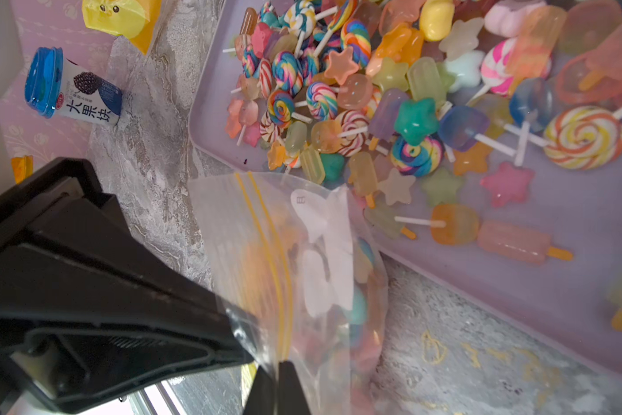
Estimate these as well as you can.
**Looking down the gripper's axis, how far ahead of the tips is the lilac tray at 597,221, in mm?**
54 mm.

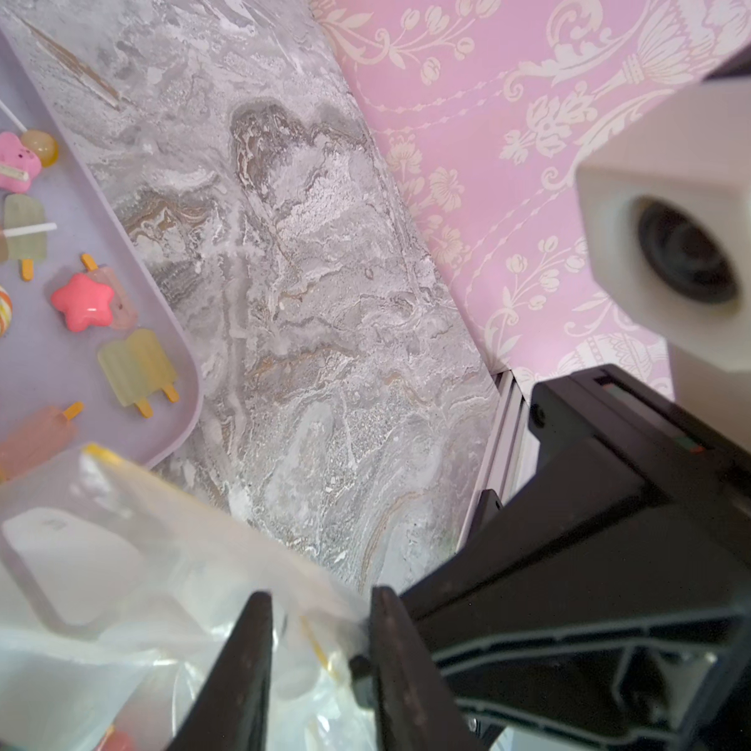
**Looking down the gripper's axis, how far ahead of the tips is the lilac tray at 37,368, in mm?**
88 mm.

